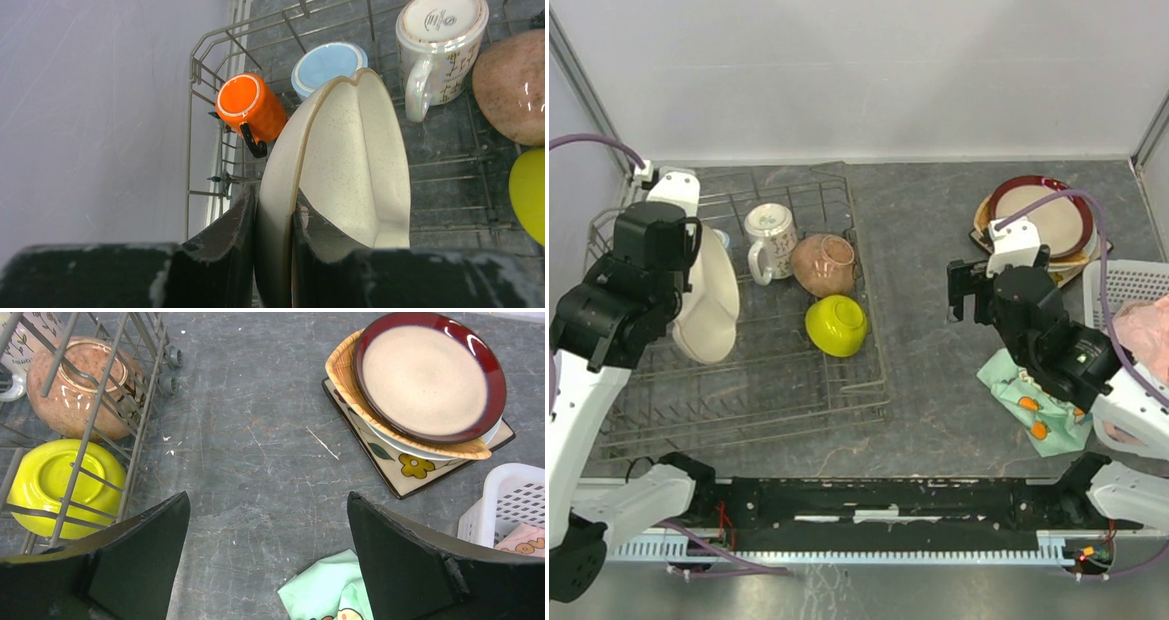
[request] From the camera, how far is the red-rimmed plate at pixel (426, 376)?
[A] 179 mm
[B] 368 mm
[C] 87 mm
[D] 42 mm
[reply] [B] 368 mm
[request] The red-rimmed plate at pixel (426, 376) right of the gripper?
[A] No
[B] Yes
[reply] [B] Yes
